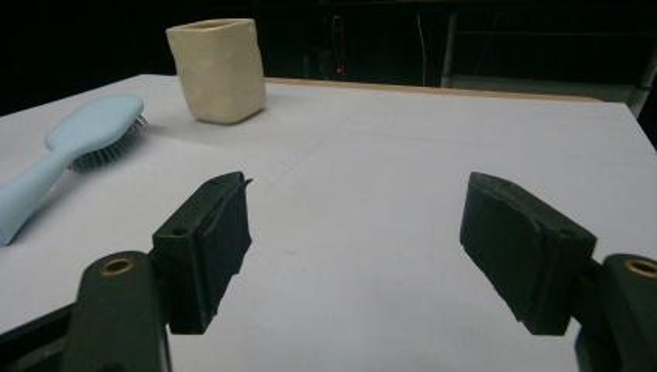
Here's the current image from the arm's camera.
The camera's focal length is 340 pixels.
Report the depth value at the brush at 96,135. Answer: about 0.312 metres
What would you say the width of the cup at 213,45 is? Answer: about 0.094 metres
